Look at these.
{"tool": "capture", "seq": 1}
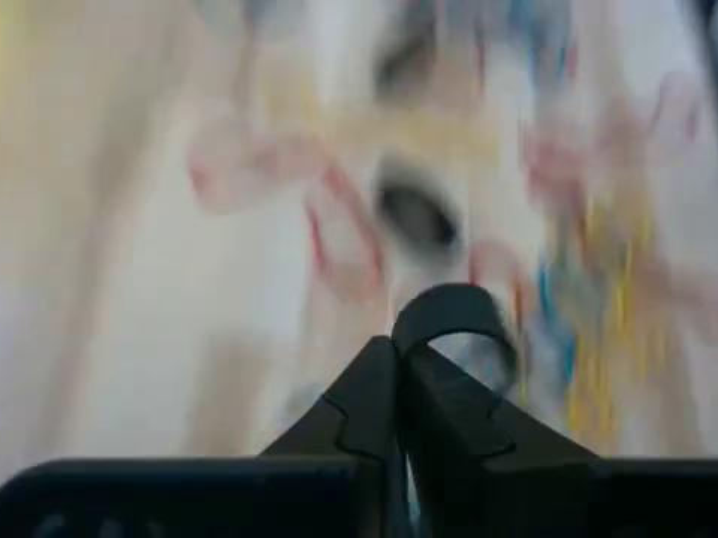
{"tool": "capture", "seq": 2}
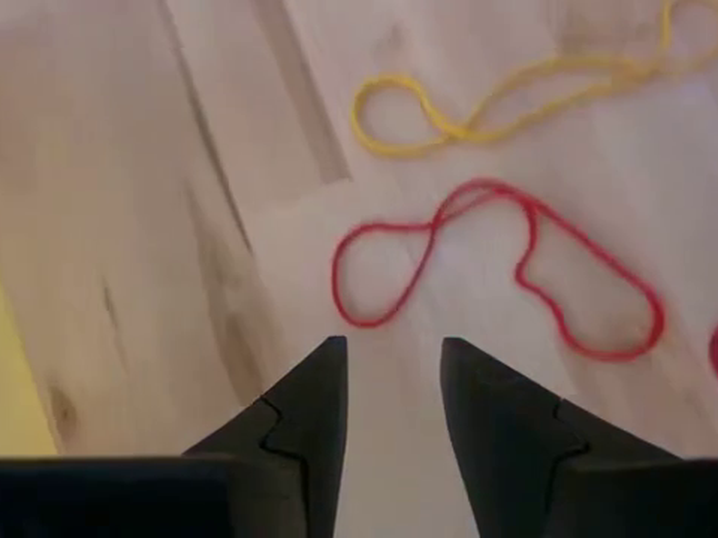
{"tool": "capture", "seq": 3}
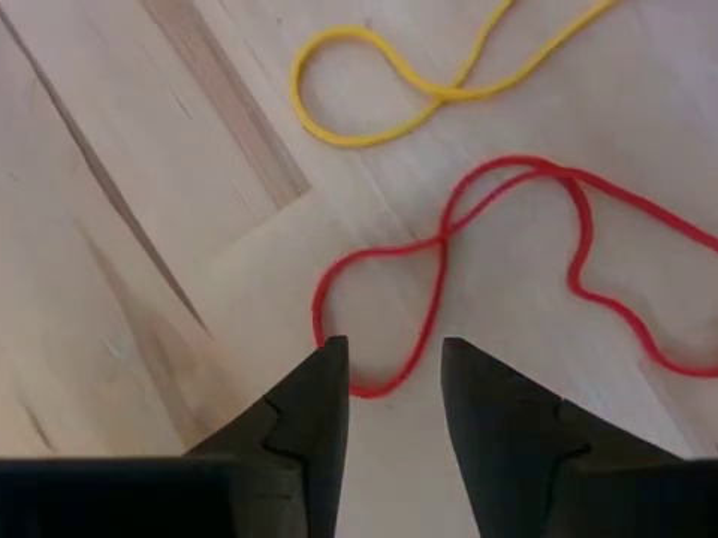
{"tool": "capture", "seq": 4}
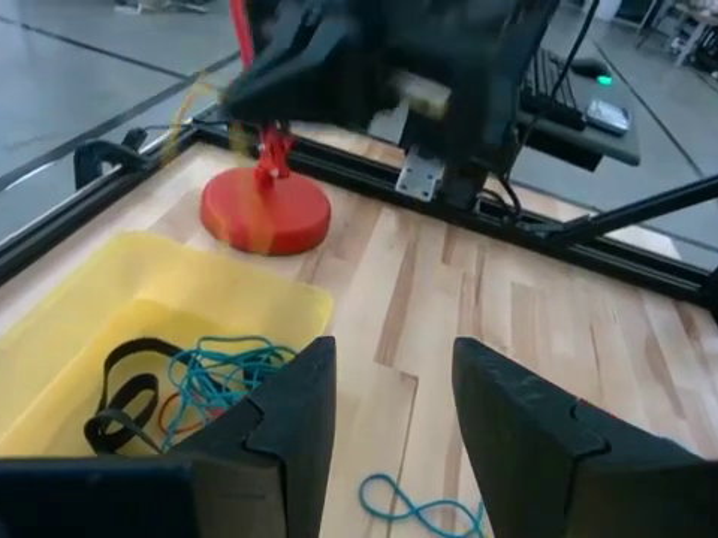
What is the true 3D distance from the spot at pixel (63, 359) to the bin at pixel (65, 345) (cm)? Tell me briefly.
I get 1.0 centimetres.
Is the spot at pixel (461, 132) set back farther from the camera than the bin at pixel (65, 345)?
no
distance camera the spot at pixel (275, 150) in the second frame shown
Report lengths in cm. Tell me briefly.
It's about 17.9 centimetres away.
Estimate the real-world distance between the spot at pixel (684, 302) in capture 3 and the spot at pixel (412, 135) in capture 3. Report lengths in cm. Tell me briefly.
Roughly 7.8 centimetres in a straight line.
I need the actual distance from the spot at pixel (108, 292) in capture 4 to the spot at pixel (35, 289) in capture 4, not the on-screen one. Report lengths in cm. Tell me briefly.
~7.1 centimetres
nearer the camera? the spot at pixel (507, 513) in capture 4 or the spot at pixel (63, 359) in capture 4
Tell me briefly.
The spot at pixel (507, 513) in capture 4 is closest.
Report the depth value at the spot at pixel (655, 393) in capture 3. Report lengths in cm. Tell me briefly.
Close to 11.9 centimetres.
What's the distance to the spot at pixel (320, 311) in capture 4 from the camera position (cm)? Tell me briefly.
The spot at pixel (320, 311) in capture 4 sits about 39.0 centimetres away.
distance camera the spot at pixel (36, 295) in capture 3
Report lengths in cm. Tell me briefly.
It's 13.0 centimetres away.
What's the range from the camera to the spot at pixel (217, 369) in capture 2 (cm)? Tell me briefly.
I'd say 17.0 centimetres.
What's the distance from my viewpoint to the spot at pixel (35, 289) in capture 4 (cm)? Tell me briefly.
It's roughly 40.5 centimetres from the lens.
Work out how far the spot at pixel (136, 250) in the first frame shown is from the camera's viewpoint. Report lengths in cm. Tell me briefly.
The spot at pixel (136, 250) in the first frame shown sits about 24.3 centimetres away.
